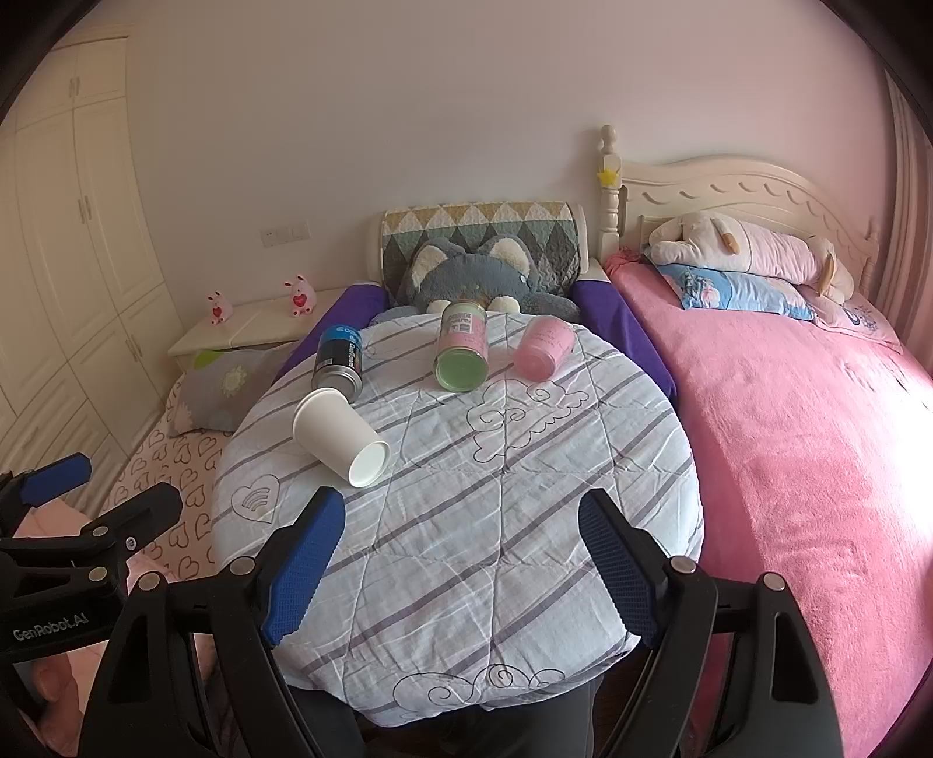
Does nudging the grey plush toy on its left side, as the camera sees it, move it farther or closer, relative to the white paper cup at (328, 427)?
farther

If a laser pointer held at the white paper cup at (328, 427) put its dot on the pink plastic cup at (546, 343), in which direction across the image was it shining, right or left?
right

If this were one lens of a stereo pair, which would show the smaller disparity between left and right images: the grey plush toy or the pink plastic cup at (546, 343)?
the grey plush toy

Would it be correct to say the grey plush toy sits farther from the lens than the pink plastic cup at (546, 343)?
yes

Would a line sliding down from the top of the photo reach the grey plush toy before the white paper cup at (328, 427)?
yes

